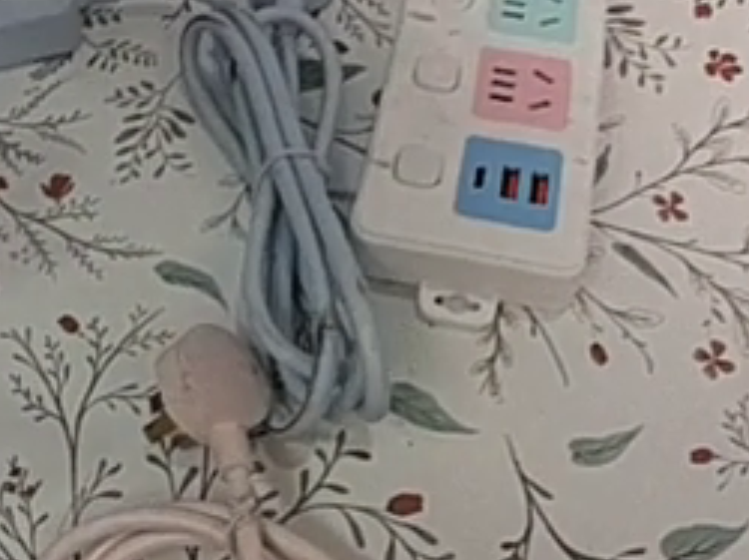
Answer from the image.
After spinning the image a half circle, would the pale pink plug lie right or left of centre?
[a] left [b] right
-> b
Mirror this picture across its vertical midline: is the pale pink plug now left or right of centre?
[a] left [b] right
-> b
